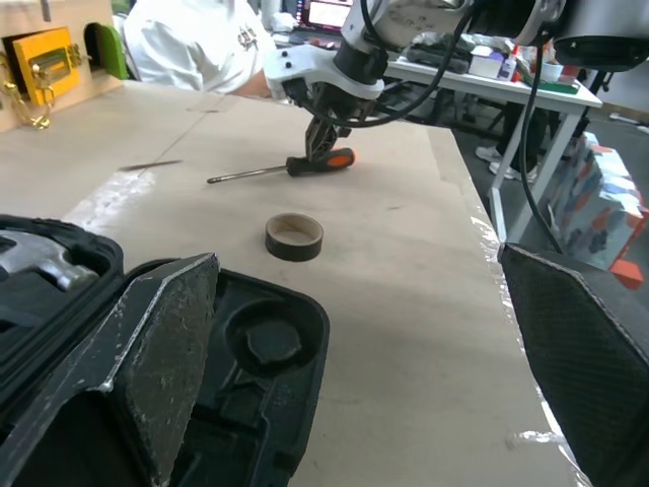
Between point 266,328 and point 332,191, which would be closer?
point 266,328

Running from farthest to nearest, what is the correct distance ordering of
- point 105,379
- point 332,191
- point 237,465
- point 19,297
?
point 332,191, point 19,297, point 237,465, point 105,379

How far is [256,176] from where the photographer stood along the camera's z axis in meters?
0.441

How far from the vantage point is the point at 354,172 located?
0.483 meters

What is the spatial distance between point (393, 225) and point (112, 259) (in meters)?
0.249

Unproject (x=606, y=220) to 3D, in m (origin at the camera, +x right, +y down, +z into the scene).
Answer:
(0.942, -0.082, 1.334)

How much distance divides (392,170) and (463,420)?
1.089 feet

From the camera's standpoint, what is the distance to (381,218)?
40.5cm

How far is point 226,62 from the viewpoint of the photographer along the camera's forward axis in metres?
0.861

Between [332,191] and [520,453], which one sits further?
[332,191]

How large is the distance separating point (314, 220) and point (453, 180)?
0.234 m

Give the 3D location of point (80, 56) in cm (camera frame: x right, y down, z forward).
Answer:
(-32.1, -24.7, 51.6)

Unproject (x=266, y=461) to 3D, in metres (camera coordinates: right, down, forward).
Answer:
(-0.028, 0.101, 0.185)

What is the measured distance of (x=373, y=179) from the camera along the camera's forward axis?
1.557ft

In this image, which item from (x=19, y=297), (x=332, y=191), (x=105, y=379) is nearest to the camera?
(x=105, y=379)

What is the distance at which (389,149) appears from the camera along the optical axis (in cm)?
56.1

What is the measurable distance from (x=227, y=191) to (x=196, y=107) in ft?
0.894

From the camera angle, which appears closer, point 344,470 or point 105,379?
point 105,379

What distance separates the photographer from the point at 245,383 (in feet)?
0.701

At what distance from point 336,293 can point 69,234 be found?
196 mm

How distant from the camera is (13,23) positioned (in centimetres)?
41.9

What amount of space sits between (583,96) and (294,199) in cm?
110.3

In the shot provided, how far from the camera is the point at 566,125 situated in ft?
3.746
